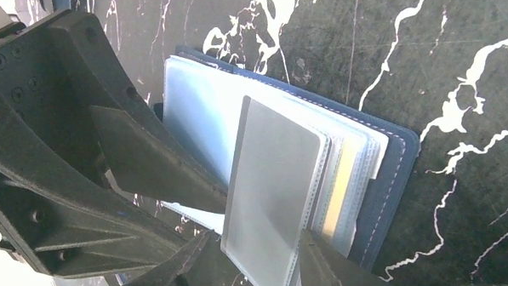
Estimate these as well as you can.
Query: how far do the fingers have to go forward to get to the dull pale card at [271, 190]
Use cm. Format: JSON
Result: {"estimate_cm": 2.3}
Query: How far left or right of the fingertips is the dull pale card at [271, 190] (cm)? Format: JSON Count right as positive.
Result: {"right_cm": 0.6}
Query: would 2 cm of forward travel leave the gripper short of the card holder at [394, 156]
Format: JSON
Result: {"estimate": false}
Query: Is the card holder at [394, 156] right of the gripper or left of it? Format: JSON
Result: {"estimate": "right"}
